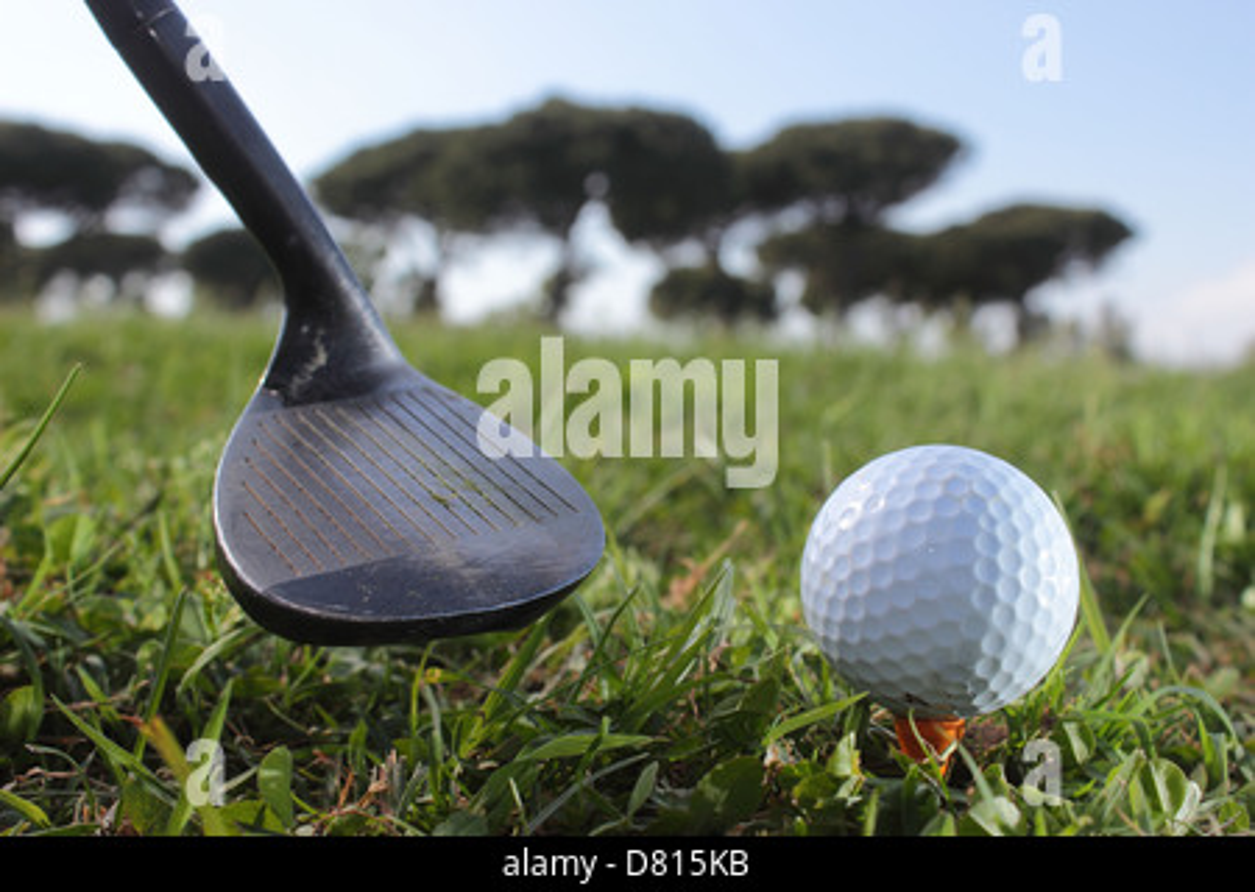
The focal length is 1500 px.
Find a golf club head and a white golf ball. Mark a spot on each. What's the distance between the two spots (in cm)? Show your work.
Golf club head: at (394, 519), depth ~ 24.0 cm
White golf ball: at (941, 581), depth ~ 23.5 cm
Difference across the image ~ 8.7 cm
Depth difference = 24.0 - 23.5 = 0.5 cm
Straight-line distance = sqrt(difference across the image**2 + depth difference**2) = sqrt(8.7**2 + 0.5**2) = 8.7 cm
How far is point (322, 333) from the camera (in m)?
0.278
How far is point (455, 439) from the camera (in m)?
0.266
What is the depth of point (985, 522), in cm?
24.0
